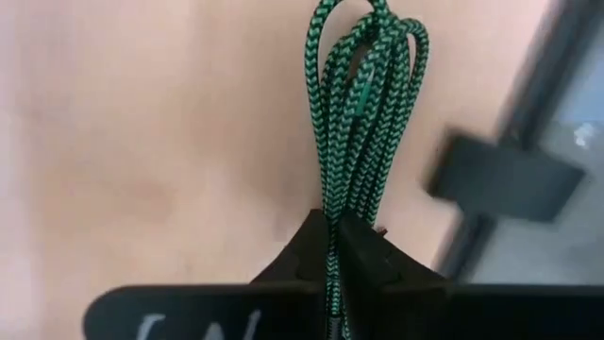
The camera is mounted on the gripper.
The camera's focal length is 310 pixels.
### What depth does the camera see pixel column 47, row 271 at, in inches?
4.4 inches.

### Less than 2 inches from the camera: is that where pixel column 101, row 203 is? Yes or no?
No.

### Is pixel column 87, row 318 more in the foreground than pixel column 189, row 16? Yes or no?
Yes.

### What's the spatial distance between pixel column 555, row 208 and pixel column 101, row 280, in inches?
7.0 inches.

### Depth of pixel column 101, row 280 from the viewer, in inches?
4.5 inches.

